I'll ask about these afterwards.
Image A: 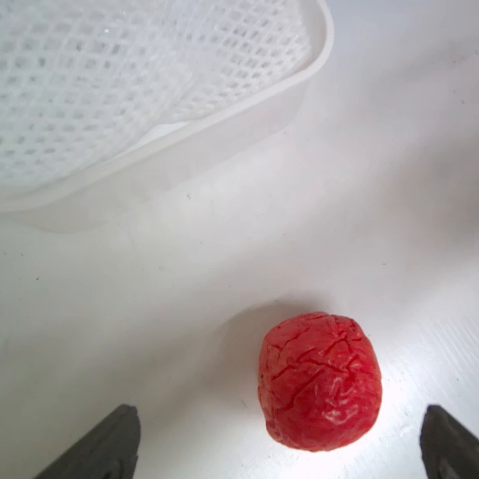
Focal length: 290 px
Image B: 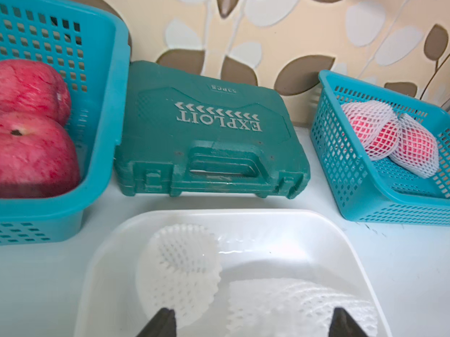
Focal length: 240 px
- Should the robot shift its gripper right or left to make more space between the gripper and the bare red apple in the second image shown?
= right
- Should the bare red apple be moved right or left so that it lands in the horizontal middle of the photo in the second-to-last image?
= left
